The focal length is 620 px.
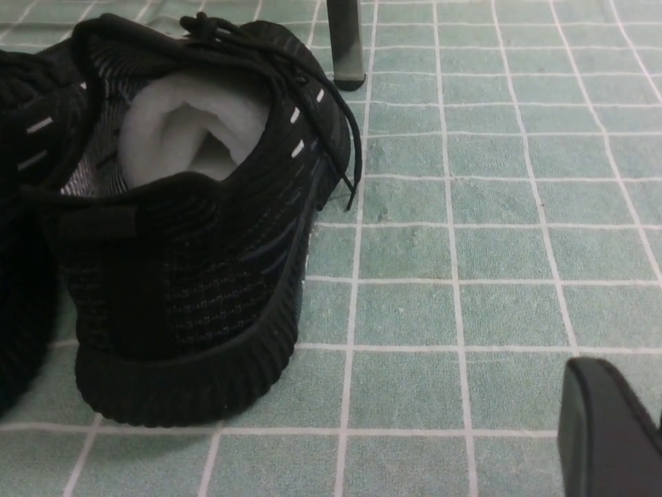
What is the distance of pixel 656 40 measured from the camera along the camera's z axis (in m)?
0.456

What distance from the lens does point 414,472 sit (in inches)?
8.89

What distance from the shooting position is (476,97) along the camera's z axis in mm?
412

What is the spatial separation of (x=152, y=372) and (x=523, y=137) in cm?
25.9

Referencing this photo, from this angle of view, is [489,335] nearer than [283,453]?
No

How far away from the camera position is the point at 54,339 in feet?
0.937

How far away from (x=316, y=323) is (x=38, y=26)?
0.401m

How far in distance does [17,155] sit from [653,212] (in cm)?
30.0

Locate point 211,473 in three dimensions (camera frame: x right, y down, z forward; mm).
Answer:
(-43, 82, 233)

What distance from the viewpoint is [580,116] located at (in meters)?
0.387

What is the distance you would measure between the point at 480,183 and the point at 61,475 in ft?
0.794

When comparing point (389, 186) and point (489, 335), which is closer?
point (489, 335)

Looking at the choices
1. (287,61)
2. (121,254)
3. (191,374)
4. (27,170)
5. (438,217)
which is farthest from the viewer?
(438,217)

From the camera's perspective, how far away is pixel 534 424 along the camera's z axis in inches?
9.26

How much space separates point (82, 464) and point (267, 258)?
0.334 feet

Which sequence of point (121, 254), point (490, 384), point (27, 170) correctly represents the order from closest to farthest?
point (121, 254) < point (490, 384) < point (27, 170)

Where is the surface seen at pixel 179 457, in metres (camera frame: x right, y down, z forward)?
(-0.056, 0.078, 0.239)

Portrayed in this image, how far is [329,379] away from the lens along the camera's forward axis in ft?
0.848

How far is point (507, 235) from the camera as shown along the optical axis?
12.35 inches

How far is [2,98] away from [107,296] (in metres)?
0.112

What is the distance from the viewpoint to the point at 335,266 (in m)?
0.306

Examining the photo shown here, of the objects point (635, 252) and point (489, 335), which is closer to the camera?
point (489, 335)

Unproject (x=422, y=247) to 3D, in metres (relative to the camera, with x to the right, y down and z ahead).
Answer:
(0.046, -0.001, 0.311)
